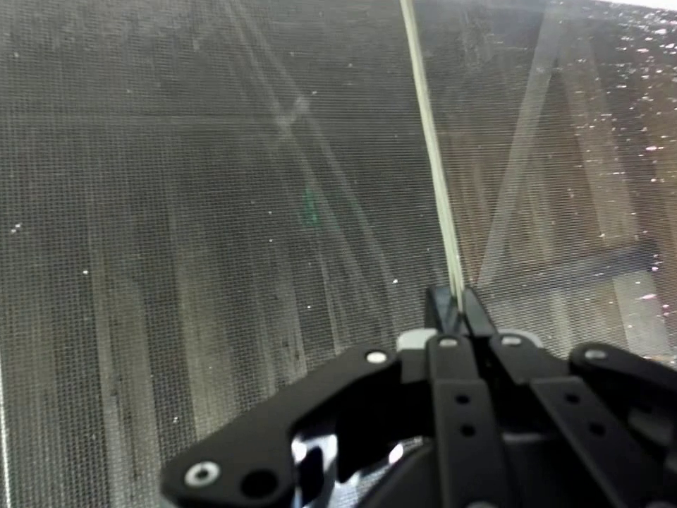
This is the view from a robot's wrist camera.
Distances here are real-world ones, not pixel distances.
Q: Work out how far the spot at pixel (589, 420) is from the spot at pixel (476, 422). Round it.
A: 0.02 meters
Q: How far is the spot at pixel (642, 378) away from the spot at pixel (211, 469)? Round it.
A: 0.09 meters
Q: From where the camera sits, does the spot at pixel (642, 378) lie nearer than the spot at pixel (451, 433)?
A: no
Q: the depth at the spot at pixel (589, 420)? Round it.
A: 0.09 meters
